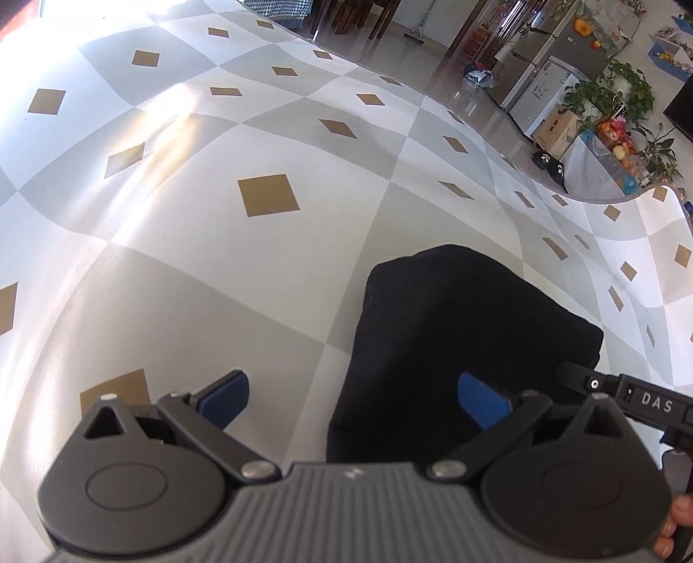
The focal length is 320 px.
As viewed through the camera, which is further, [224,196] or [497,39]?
[497,39]

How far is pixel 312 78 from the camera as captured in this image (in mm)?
488

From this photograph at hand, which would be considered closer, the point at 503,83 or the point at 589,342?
the point at 589,342

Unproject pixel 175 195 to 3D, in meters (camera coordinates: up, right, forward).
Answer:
(0.077, -0.134, 0.207)

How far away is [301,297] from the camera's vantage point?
20.0 centimetres

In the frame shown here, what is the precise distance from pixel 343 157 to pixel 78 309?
270 mm

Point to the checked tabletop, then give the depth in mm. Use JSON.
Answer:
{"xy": [269, 277], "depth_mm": 198}

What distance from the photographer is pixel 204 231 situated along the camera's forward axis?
7.78 inches

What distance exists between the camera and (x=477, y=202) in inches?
15.17

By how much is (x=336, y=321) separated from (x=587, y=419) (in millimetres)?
154

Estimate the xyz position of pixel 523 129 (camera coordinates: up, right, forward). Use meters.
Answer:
(1.317, 1.324, 2.010)

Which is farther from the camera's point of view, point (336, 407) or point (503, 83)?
point (503, 83)

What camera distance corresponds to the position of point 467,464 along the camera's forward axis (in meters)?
0.062

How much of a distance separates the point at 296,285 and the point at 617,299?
0.536 meters

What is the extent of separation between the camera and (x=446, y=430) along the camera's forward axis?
0.163m

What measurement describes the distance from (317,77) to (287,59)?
87 mm

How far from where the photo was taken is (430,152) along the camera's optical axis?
0.440 m

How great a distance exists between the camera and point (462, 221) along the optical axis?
317mm
